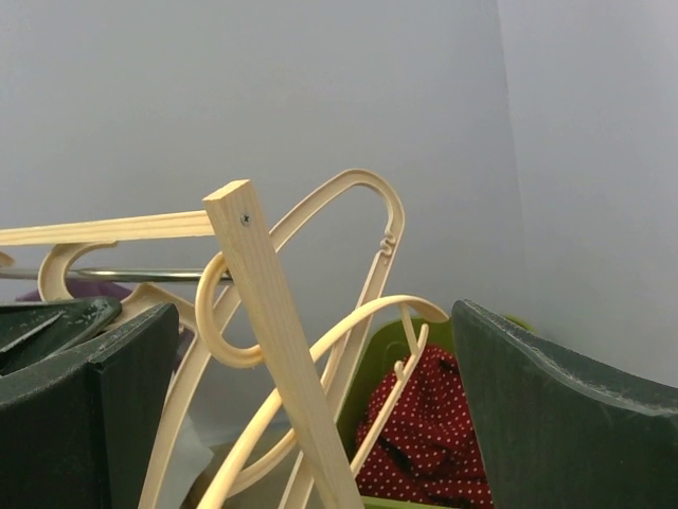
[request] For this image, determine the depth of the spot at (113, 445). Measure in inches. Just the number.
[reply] 3.9
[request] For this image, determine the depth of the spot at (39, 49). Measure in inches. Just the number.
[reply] 25.6
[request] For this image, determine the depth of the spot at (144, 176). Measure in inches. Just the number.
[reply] 28.7
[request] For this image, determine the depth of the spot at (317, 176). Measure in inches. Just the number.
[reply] 29.5
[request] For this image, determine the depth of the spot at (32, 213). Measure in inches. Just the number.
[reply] 29.3
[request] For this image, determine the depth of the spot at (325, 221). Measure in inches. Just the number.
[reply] 30.9
